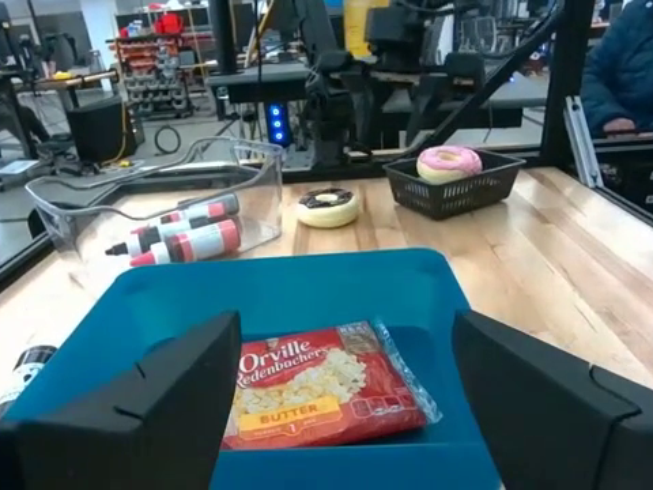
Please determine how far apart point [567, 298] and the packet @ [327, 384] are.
238mm

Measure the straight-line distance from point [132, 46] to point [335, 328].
5325mm

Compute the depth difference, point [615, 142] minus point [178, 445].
672mm

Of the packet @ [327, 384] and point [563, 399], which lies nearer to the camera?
point [563, 399]

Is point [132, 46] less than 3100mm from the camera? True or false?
false

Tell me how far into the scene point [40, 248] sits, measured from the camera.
537mm

